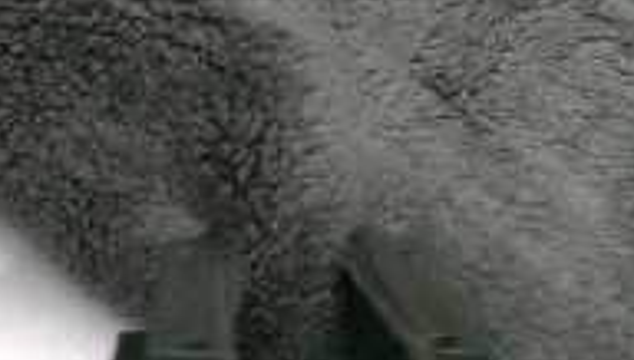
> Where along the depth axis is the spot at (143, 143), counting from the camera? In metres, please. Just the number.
0.104
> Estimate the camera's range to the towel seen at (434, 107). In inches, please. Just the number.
5.4
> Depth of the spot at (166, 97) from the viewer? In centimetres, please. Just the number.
10.6
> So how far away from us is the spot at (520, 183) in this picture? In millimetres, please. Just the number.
134
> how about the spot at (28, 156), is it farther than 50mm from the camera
yes
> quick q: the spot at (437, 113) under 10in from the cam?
yes
